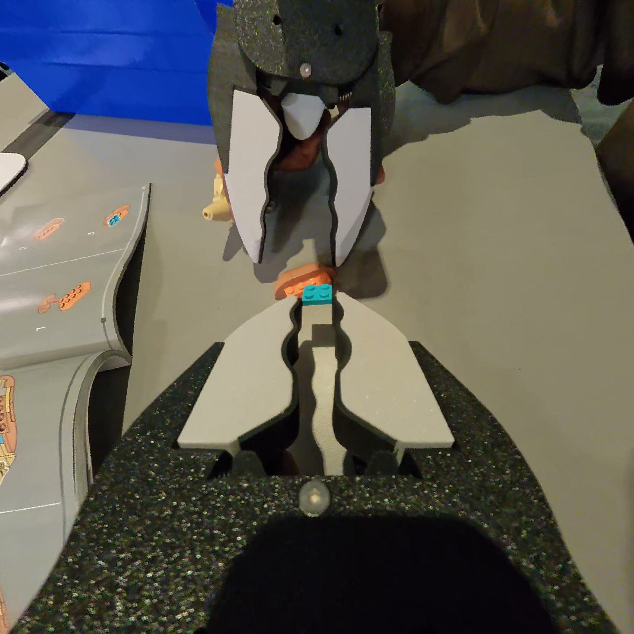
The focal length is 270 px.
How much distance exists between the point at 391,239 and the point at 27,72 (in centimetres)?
44.4

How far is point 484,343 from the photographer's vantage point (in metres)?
0.16

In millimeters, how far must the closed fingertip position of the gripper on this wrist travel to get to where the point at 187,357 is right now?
96

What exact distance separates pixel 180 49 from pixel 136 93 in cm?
9.2

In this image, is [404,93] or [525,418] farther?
[404,93]

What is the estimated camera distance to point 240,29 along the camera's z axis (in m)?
0.13

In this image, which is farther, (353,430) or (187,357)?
(187,357)

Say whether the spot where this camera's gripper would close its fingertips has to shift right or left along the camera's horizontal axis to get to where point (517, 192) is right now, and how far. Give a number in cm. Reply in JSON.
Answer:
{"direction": "right", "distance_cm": 16.6}

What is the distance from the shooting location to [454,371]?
15.8 centimetres

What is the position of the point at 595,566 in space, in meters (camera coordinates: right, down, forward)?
(0.121, 0.108, 0.116)

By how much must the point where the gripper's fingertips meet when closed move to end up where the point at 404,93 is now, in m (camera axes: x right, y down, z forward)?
(0.099, -0.242, 0.156)

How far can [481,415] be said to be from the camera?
0.07 metres

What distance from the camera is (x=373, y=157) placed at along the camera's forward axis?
0.16 metres

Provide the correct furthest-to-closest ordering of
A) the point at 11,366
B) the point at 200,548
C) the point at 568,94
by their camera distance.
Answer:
the point at 568,94, the point at 11,366, the point at 200,548

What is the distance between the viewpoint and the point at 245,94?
143 millimetres

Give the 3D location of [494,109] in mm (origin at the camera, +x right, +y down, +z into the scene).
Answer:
(182, -212, 273)

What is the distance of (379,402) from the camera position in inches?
2.87

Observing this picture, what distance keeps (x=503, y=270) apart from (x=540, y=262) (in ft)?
0.09

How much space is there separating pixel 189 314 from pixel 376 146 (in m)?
0.16

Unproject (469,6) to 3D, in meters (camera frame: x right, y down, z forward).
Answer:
(0.122, -0.248, 0.213)

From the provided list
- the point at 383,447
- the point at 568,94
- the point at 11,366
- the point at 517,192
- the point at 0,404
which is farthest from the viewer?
the point at 568,94

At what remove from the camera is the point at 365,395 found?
0.07 m

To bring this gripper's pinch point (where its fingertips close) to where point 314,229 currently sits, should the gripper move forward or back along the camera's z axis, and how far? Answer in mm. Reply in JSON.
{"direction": "forward", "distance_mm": 73}

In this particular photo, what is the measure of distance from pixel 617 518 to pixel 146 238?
343 millimetres

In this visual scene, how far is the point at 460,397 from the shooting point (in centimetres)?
7.4

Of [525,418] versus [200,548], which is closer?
[200,548]

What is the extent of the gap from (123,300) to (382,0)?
24.1cm
